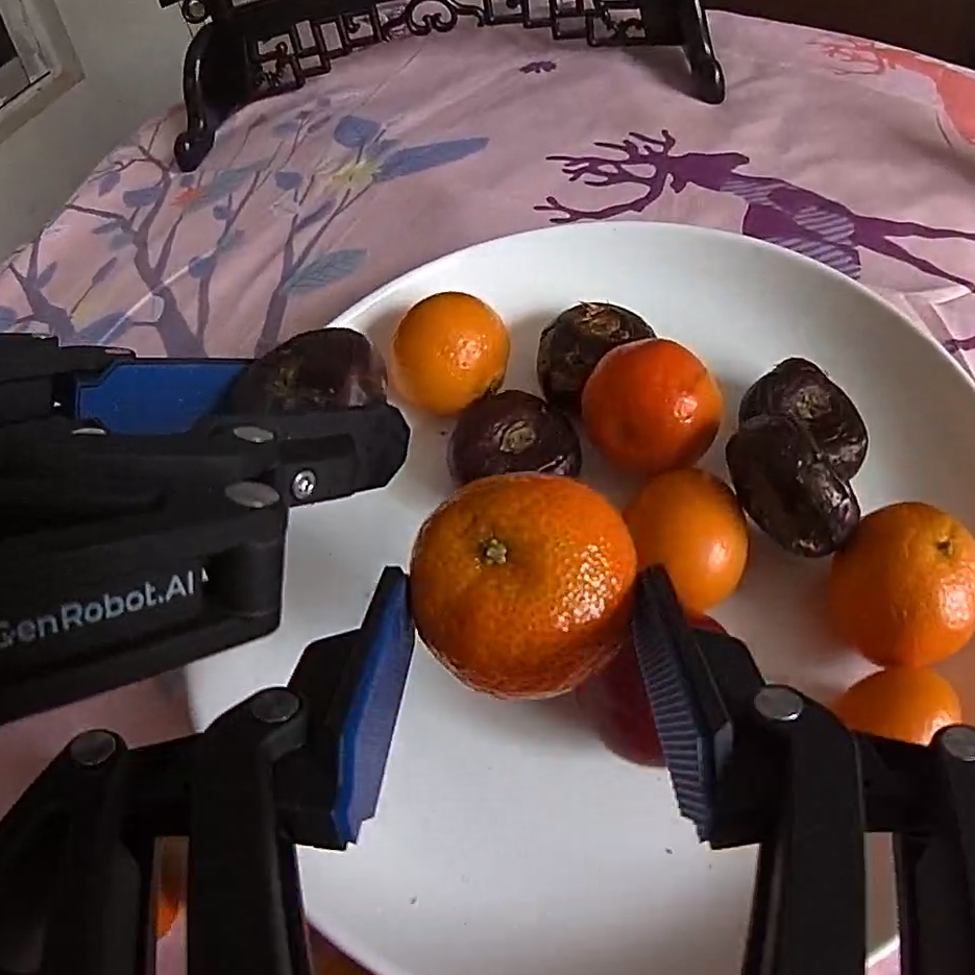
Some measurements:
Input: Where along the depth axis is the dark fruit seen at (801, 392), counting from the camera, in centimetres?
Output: about 19.0 centimetres
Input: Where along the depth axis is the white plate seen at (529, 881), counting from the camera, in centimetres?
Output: about 13.4 centimetres
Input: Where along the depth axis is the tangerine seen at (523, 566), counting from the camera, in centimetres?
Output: about 10.7 centimetres
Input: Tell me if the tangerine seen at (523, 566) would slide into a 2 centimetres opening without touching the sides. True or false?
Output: false
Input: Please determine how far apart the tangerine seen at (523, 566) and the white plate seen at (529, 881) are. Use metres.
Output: about 0.098 metres
